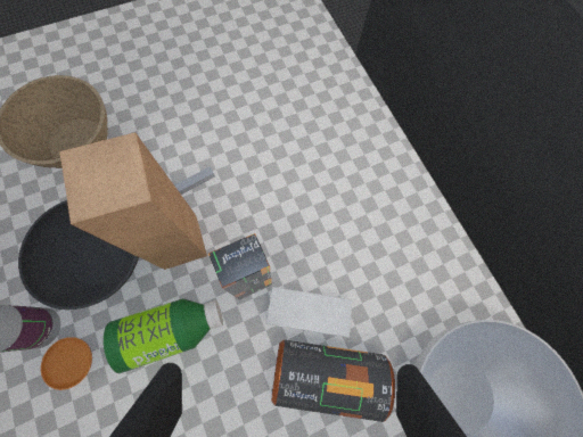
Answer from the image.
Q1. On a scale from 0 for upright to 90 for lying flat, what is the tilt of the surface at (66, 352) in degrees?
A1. 90 degrees.

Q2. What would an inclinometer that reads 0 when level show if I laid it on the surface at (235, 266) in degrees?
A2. 0 degrees.

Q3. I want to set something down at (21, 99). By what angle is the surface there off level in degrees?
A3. 74 degrees.

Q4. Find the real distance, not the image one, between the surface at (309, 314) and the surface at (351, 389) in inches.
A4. 3 in.

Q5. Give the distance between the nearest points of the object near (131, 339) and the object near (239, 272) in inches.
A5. 1 in.

